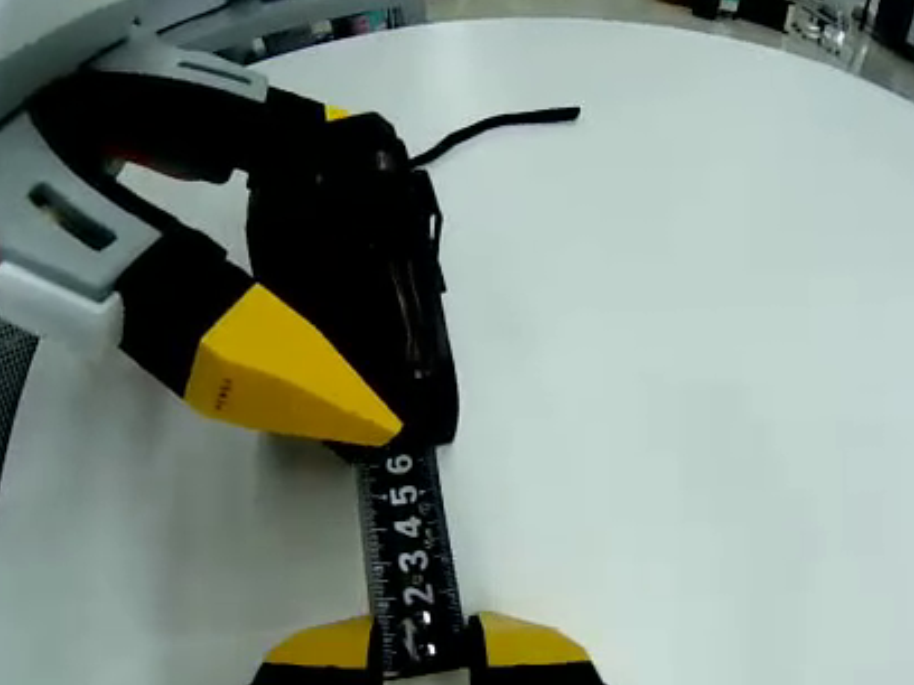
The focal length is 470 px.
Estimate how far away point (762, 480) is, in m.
0.132
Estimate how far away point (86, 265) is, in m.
0.071
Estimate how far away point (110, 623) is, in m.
0.127
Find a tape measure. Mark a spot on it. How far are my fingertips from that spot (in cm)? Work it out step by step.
Where the fingertips would meet: pixel (446, 611), depth ~ 12.5 cm
Tape measure: pixel (415, 603), depth ~ 10.9 cm
Ahead = object depth - fingertip depth = 10.9 - 12.5 = -1.6 cm
Right of the fingertips ~ -0.8 cm
Down from the fingertips ~ -1.0 cm
Straight-line distance = sqrt(ahead**2 + right**2 + down**2) = sqrt((-1.6)**2 + (-0.8)**2 + (-1.0)**2) = 2.0 cm
